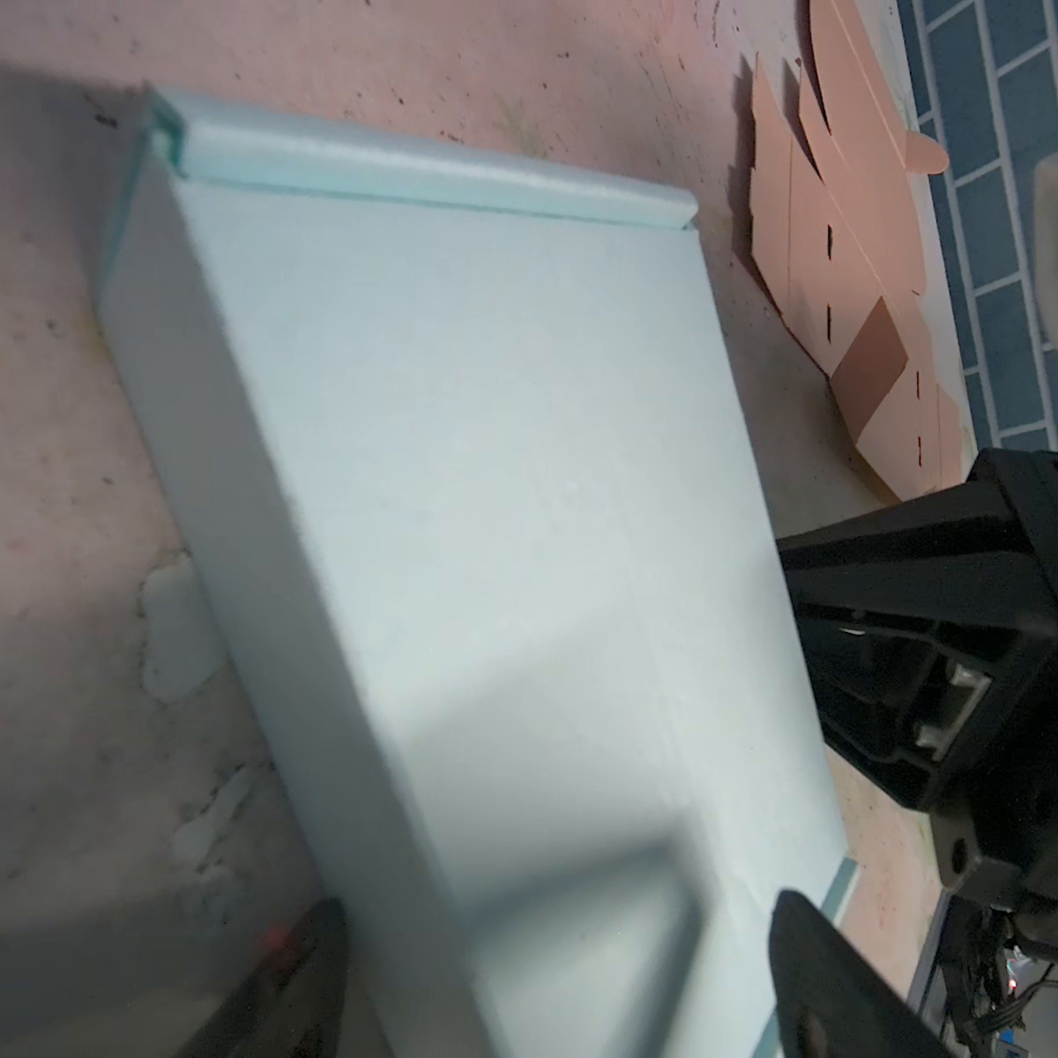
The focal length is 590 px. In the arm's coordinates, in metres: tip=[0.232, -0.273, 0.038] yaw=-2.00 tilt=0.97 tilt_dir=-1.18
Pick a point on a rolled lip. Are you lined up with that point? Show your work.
Rolled lip: at (427, 174)
Going straight down, the gripper lands at: (549, 922)
Offset right in the picture ≈ -0.036 m
Offset up in the picture ≈ 0.096 m
Picture right, in the arm's axes = (cos(yaw), sin(yaw)) = (cos(-2.00), sin(-2.00)) = (-0.416, -0.909)
Picture up, in the arm's axes = (-sin(yaw), cos(yaw)) = (0.909, -0.416)
Move = offset right × picture right + offset up × picture up = -0.036 × (-0.416, -0.909) + 0.096 × (0.909, -0.416) = (0.102, -0.007) m
Goal = tip + move = (0.232, -0.273) + (0.102, -0.007) = (0.334, -0.280) m
Distance to move = √(0.102² + (-0.007)²) = 0.102 m
Lined up (within 0.02 m)? 0.102 ≥ 0.02, so no
